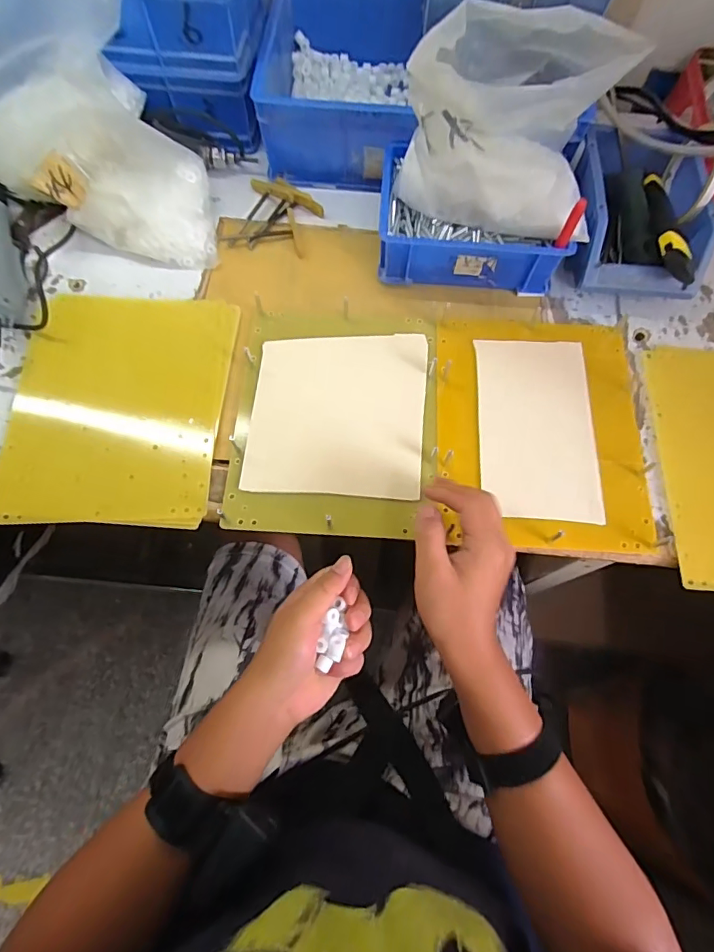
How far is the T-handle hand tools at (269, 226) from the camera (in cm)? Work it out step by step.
Endpoints: (284, 181), (249, 248)
True span ≈ 8.8 cm
Apparent span = sqrt((284 - 249)^2 + (248 - 181)^2) = 76 px
Focal length ≈ 480 px
Distance from the camera = focal length * true span / apparent span = 480 * 8.8 / 76 = 55.6 cm
